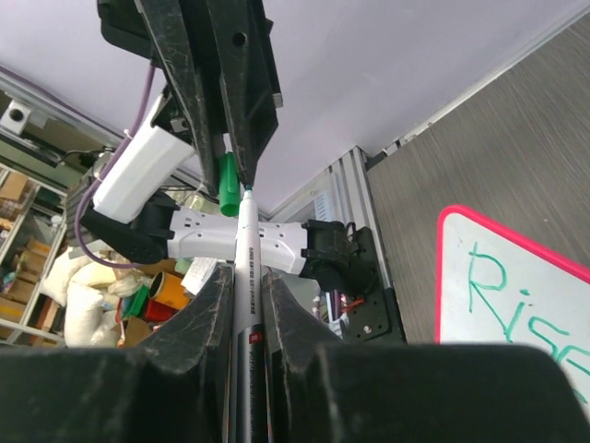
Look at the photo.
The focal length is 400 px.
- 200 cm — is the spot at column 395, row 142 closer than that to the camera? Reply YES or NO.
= YES
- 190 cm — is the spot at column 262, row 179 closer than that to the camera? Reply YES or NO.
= YES
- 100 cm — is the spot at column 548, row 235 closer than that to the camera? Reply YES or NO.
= YES
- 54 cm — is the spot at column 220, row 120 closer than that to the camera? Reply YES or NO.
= YES
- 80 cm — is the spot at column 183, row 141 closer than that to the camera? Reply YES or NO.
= YES
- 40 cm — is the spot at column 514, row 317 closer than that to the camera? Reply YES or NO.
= YES
